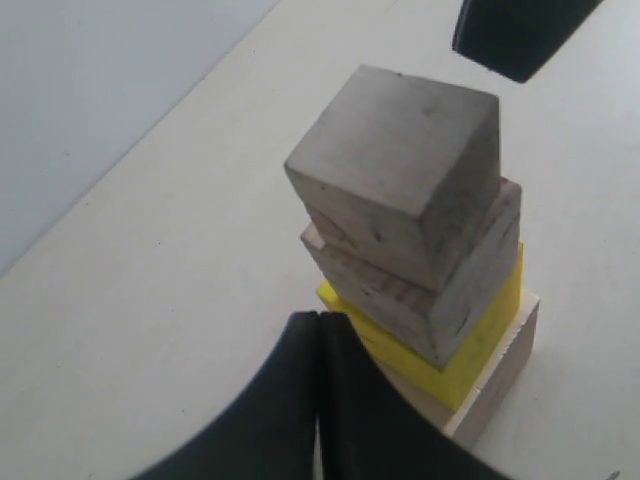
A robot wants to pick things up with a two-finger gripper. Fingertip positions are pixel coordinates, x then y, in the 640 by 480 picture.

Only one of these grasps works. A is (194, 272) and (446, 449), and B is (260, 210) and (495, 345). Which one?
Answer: B

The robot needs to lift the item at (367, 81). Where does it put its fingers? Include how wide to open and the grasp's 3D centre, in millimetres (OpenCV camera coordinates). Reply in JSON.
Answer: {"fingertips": [[280, 205], [531, 149]], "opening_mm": 75, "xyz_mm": [24, -12, 147]}

